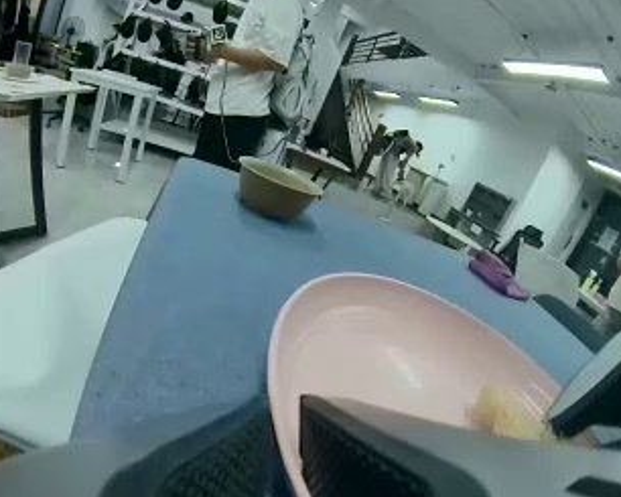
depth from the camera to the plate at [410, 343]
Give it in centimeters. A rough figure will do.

23 cm

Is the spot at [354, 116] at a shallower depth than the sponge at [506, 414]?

no

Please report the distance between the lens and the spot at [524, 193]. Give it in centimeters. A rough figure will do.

394 cm

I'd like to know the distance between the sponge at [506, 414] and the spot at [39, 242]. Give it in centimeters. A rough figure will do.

168 cm

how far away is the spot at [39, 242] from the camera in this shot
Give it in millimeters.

1117 mm

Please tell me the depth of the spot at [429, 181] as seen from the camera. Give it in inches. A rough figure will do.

191 in

